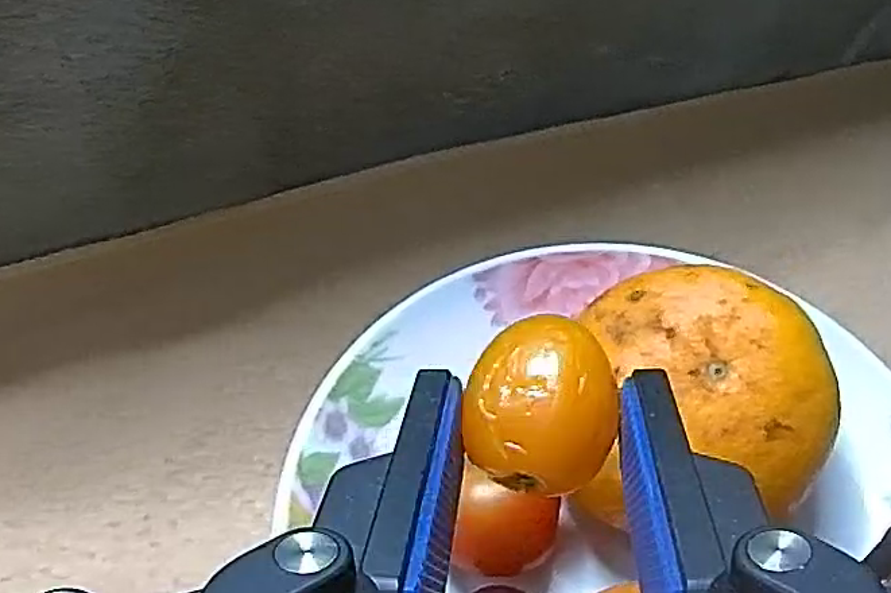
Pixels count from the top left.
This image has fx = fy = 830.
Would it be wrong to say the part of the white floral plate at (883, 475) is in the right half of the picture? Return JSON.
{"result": "no"}
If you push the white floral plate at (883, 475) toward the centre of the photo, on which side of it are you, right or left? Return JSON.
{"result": "right"}
